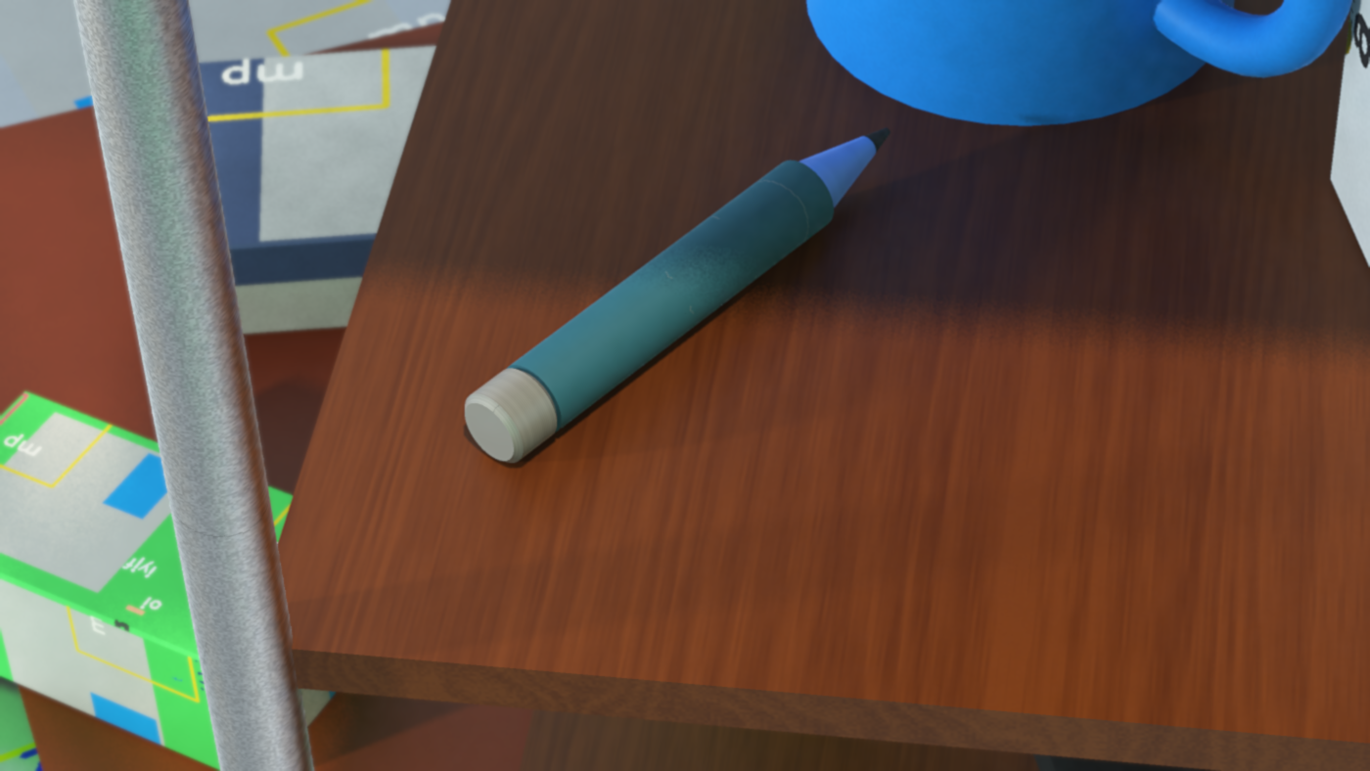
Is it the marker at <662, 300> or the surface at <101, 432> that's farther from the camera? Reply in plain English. Comparing the marker at <662, 300> with the surface at <101, 432>, the object at greater depth is the surface at <101, 432>.
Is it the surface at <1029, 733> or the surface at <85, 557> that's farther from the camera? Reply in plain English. Comparing the surface at <1029, 733> with the surface at <85, 557>, the object at greater depth is the surface at <85, 557>.
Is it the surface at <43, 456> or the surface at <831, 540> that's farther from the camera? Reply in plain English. Comparing the surface at <43, 456> with the surface at <831, 540>, the object at greater depth is the surface at <43, 456>.
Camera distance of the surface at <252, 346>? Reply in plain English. Measured from the camera, the surface at <252, 346> is 871 millimeters away.
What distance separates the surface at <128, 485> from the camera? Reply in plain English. In this image, the depth of the surface at <128, 485> is roughly 785 millimeters.
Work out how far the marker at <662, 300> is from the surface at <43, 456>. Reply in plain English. The vector from the marker at <662, 300> to the surface at <43, 456> has a length of 282 millimeters.
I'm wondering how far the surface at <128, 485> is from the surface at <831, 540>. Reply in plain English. The distance of the surface at <831, 540> from the surface at <128, 485> is about 296 millimeters.
